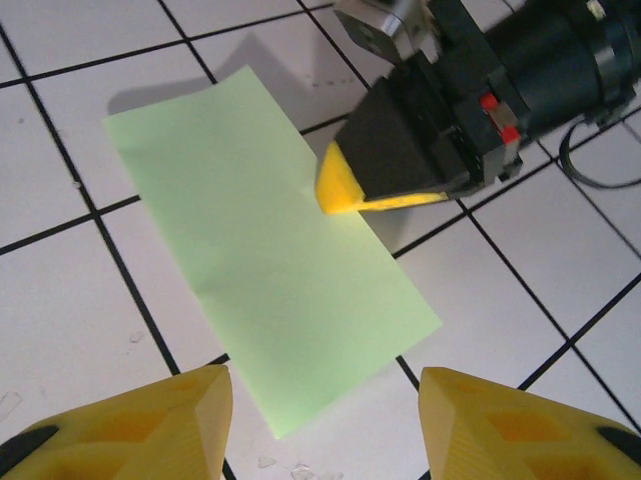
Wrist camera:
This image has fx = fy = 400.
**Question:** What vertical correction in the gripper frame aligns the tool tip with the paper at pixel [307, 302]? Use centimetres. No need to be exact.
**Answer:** down 5 centimeters

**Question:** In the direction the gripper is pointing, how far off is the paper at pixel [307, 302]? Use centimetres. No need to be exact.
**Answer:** 11 centimeters

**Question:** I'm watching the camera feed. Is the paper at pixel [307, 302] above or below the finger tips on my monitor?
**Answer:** above

